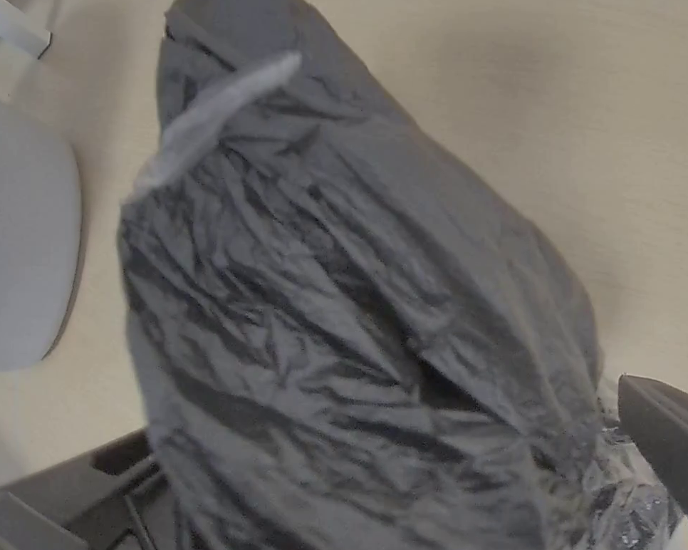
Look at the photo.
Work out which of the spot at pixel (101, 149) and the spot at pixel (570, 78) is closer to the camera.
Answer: the spot at pixel (570, 78)
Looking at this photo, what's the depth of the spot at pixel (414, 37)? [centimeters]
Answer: 15.2 cm
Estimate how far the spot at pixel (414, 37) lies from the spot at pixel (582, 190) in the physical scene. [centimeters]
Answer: 10.8 cm
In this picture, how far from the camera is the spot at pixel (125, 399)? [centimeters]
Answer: 20.7 cm
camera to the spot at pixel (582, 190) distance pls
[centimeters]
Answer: 12.0 cm
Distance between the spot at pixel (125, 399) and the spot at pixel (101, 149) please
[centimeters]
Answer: 16.3 cm
